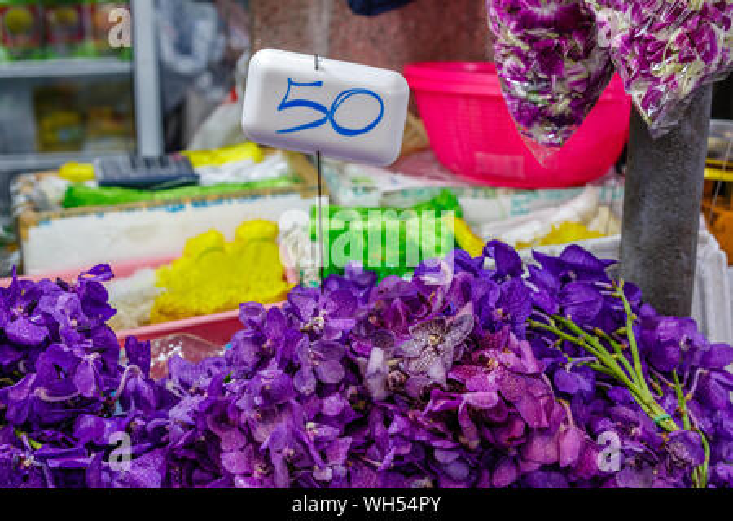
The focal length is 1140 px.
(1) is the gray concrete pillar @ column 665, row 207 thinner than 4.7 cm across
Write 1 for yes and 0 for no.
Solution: 0
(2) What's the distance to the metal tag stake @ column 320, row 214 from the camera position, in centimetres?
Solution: about 109.7 cm
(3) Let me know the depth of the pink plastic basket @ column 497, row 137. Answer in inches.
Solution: about 68.2 in
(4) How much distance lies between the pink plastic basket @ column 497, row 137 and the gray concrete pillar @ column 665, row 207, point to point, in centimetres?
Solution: about 52.7 cm
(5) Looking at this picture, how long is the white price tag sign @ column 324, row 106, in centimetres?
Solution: about 15.2 cm
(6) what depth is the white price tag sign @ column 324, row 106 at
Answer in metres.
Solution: about 1.075 m
